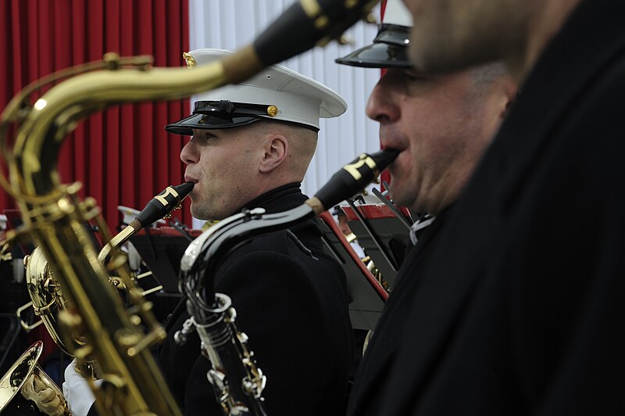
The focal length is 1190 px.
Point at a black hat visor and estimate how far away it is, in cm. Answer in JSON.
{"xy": [218, 116], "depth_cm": 155.4}
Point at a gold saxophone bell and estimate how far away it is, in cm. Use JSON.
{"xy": [44, 297], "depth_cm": 167.5}
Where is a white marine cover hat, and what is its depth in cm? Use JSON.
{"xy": [258, 98], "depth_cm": 156.7}
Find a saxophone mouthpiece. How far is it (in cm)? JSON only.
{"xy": [351, 179], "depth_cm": 120.5}
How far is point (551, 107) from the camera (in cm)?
84.5
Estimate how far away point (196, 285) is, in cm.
123.5
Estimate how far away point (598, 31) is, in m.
0.844
